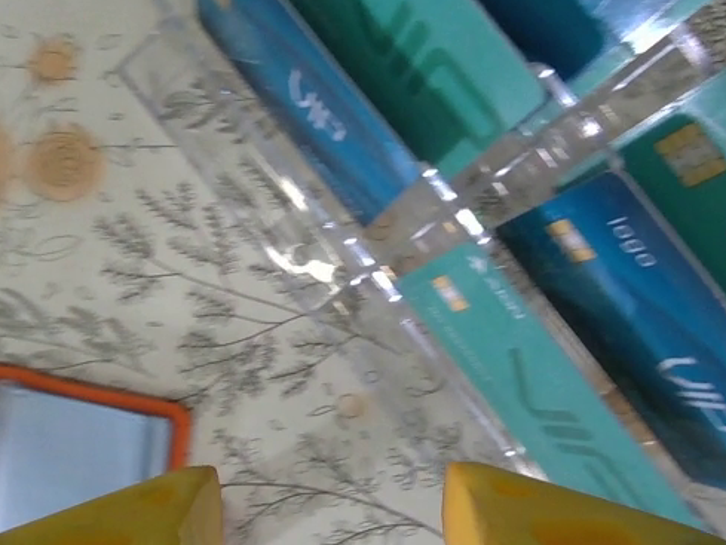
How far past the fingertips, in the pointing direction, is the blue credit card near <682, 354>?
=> Roughly 0.035 m ahead of the tips.
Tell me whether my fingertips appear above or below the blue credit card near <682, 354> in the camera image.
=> The fingertips appear below the blue credit card near <682, 354> in the camera image.
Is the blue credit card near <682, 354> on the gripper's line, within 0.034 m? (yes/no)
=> No
